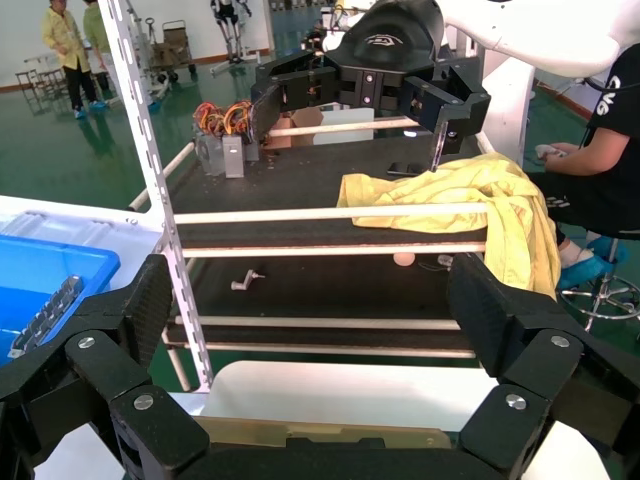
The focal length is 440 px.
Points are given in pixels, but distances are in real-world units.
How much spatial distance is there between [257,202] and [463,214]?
614mm

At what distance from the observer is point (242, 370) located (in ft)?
2.66

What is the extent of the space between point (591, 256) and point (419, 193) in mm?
975

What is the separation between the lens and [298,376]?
797 millimetres

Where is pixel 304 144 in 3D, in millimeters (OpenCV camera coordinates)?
(-68, -397, 1816)

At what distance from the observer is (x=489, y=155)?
126.5 centimetres

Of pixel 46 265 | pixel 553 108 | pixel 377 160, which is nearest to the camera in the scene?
pixel 46 265

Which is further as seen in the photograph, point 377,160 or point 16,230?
point 377,160

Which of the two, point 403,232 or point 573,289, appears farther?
point 573,289

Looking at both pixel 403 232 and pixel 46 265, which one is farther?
pixel 403 232

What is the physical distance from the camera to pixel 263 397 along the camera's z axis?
759mm

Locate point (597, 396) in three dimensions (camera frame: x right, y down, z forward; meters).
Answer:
(0.062, 0.035, 0.103)

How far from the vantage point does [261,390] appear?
770mm

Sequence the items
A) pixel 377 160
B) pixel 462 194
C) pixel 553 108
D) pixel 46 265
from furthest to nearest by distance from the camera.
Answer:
pixel 553 108
pixel 377 160
pixel 462 194
pixel 46 265

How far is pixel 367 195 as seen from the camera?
1303mm

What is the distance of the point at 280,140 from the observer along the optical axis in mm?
1814

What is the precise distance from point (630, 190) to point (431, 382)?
1102mm

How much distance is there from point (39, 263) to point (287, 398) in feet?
1.49

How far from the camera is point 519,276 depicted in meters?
1.14

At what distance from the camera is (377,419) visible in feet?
2.35

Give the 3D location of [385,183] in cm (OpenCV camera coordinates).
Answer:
(19.3, -16.9, 132.9)

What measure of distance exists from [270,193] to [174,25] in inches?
211.24

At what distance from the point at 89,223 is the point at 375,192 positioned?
0.84 metres
